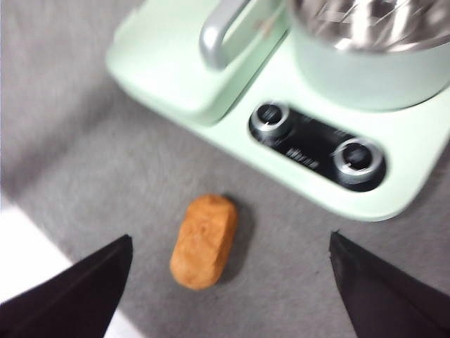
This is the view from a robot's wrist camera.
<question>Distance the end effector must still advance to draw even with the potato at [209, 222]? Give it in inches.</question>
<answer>Looking down the gripper's axis, the fingertips are behind the potato at [209, 222] by 6.2 inches.</answer>
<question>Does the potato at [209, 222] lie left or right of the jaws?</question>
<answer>With respect to the fingers, the potato at [209, 222] is located on the left.</answer>
